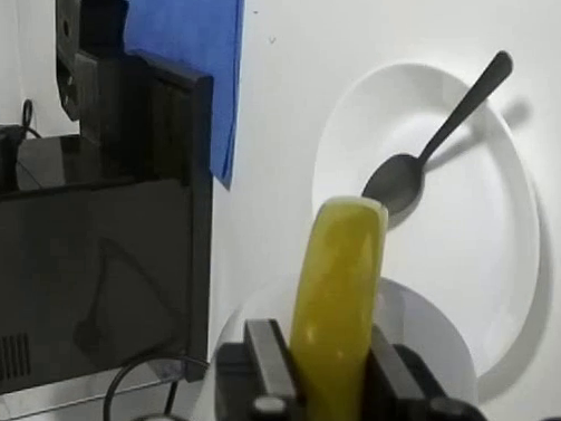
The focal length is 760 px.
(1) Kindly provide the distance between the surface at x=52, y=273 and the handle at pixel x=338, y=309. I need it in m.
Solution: They're about 0.537 m apart.
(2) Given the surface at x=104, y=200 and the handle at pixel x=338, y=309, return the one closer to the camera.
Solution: The handle at pixel x=338, y=309.
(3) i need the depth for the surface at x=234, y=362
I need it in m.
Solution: Somewhere near 0.152 m.
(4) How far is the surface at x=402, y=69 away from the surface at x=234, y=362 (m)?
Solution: Somewhere around 0.323 m.
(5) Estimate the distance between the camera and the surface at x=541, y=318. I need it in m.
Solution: The surface at x=541, y=318 sits about 0.409 m away.
